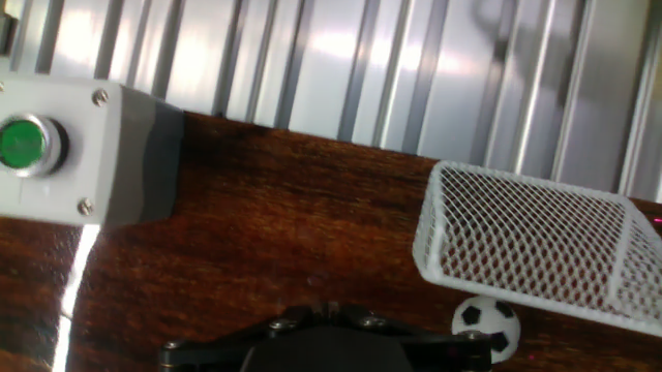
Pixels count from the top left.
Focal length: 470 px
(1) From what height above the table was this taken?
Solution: 11 inches.
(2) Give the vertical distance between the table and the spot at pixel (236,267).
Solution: 0 inches.
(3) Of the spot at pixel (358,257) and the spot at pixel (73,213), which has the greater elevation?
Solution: The spot at pixel (73,213).
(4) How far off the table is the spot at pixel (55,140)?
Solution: 3 inches.
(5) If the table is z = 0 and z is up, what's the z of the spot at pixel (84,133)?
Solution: 3 inches.
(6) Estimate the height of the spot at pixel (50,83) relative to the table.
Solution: 3 inches.
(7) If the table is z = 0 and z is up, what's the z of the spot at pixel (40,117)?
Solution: 3 inches.
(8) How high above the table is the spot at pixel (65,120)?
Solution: 3 inches.
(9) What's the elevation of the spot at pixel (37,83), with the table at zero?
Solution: 3 inches.
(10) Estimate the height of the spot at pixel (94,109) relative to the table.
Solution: 3 inches.
